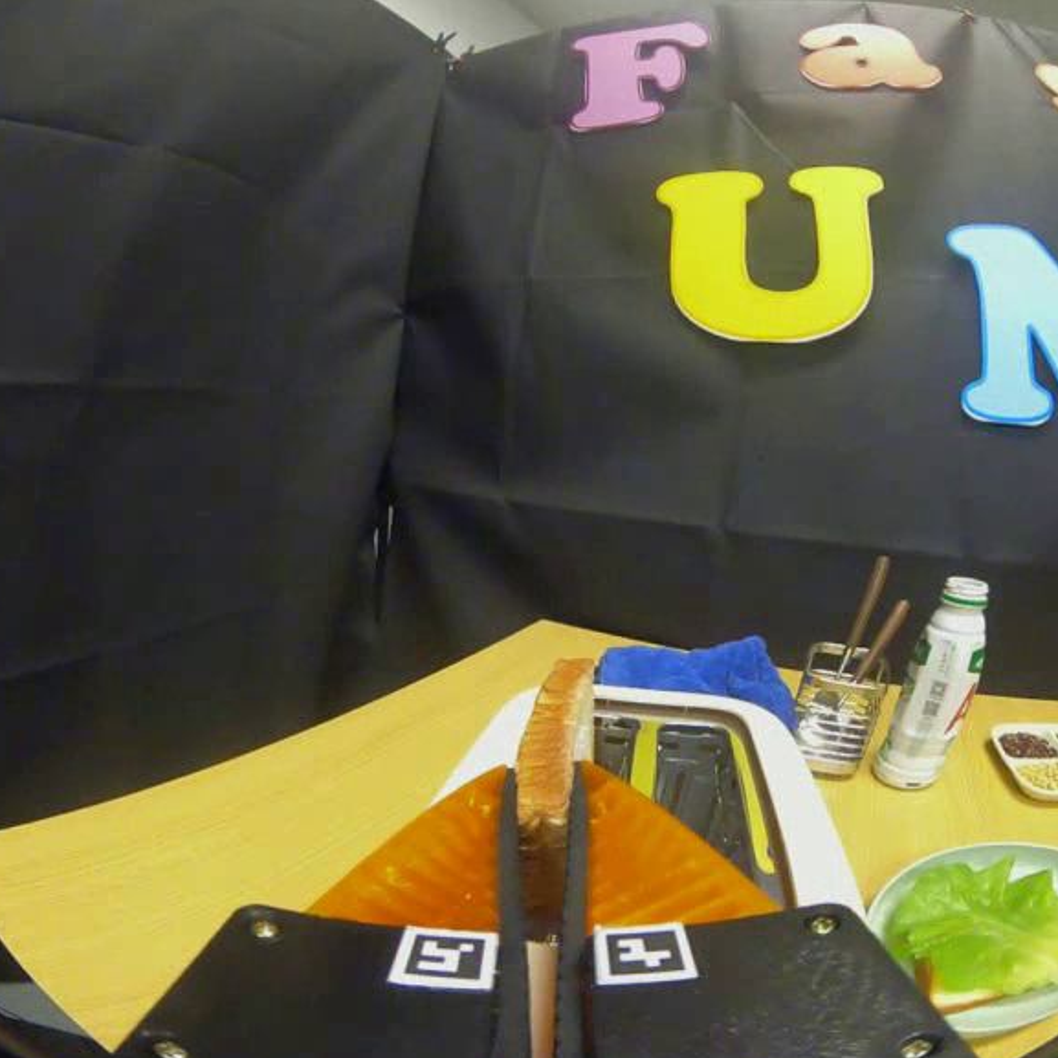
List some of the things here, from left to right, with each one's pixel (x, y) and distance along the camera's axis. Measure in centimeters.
- yellow letter: [710, 281], 72.1 cm
- blue cloth: [743, 668], 50.3 cm
- white bottle: [941, 681], 37.8 cm

